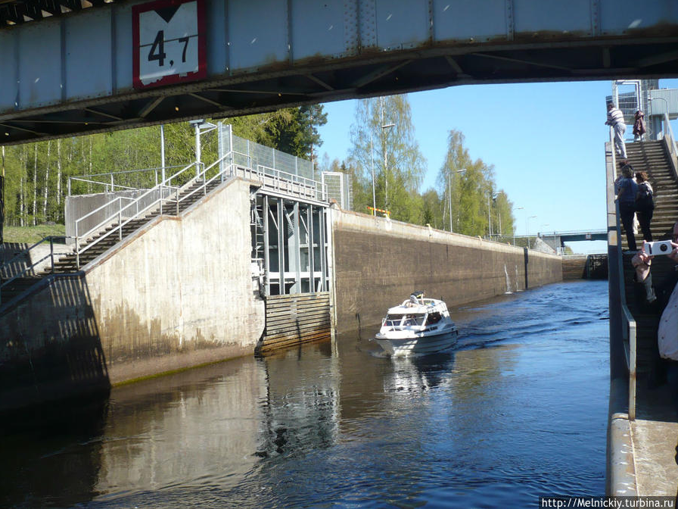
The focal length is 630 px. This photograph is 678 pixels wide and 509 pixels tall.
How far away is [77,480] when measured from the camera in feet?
32.9

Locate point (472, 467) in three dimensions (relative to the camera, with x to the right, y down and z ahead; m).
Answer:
(2.12, 3.39, 9.96)

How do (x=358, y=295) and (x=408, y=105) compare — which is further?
(x=408, y=105)

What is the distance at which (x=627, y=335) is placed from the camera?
833cm

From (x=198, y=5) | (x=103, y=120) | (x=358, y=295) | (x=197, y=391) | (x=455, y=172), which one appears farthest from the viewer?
(x=455, y=172)

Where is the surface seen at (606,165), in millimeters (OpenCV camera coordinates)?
(8024, -2667, 18795)

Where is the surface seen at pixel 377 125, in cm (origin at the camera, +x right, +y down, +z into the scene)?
(356, -1201, 5834)

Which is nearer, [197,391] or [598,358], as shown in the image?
[197,391]

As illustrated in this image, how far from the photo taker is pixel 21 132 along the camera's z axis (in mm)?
15483

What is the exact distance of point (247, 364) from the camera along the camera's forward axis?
2210 cm

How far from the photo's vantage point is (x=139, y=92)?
1177 centimetres

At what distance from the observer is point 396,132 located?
192 ft

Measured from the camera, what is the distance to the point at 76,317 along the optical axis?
16313 millimetres

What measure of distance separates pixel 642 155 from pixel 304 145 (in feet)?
127

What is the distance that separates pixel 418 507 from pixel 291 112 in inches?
1747

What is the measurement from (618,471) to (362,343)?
76.0ft

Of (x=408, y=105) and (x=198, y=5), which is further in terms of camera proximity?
(x=408, y=105)

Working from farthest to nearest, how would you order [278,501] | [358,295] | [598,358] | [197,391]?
[358,295] > [598,358] > [197,391] > [278,501]

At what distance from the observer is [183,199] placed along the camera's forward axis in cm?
2275

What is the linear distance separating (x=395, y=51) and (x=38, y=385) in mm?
11394

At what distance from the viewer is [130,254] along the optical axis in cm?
1852

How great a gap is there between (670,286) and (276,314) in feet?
68.9

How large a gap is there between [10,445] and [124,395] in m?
4.56
